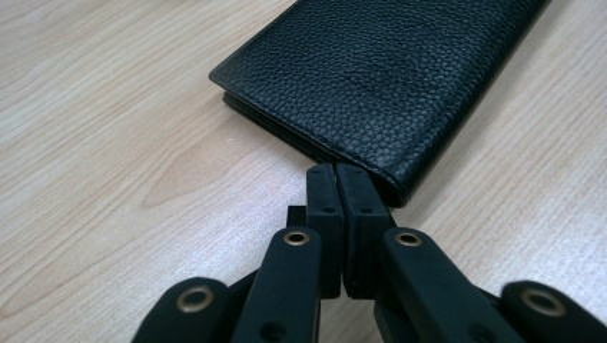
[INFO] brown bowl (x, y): Not in frame
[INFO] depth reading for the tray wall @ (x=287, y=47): Tray wall not visible
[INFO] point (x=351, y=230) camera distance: 7.4 cm
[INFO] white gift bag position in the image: Not in this picture
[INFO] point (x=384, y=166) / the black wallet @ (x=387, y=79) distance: 3.3 cm
